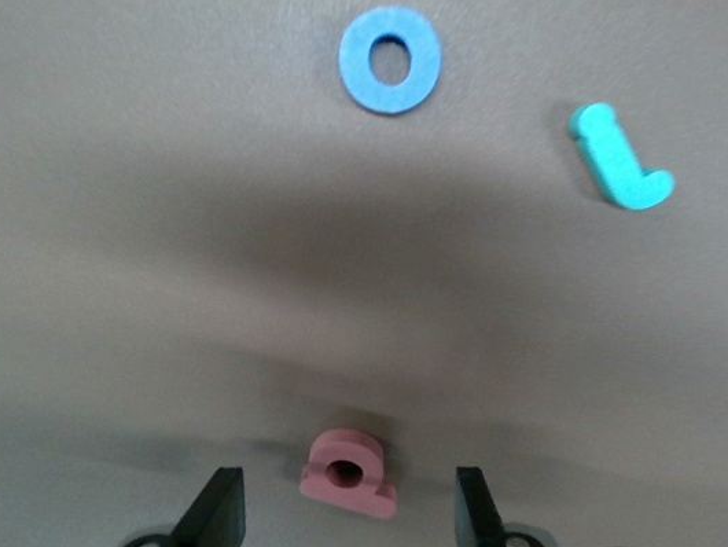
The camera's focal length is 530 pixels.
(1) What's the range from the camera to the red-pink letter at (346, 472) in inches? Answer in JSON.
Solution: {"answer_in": 6.9}
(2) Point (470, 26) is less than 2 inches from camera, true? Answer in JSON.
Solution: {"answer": false}
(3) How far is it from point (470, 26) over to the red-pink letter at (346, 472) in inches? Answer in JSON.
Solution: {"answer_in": 5.5}
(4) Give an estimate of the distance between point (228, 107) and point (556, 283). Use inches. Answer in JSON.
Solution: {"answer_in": 4.1}
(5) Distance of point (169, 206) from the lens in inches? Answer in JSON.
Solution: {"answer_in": 5.9}
